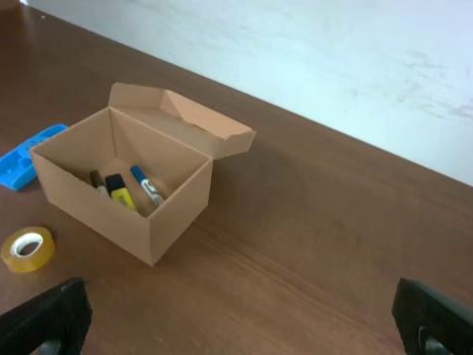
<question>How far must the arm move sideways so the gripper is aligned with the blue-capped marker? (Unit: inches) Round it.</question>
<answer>Left: 6 in.</answer>
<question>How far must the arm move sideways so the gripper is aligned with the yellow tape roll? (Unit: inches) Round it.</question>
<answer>Left: 11 in.</answer>
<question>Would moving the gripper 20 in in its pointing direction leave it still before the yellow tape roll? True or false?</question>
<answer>False.</answer>
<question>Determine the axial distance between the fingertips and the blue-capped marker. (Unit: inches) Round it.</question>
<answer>15 in.</answer>
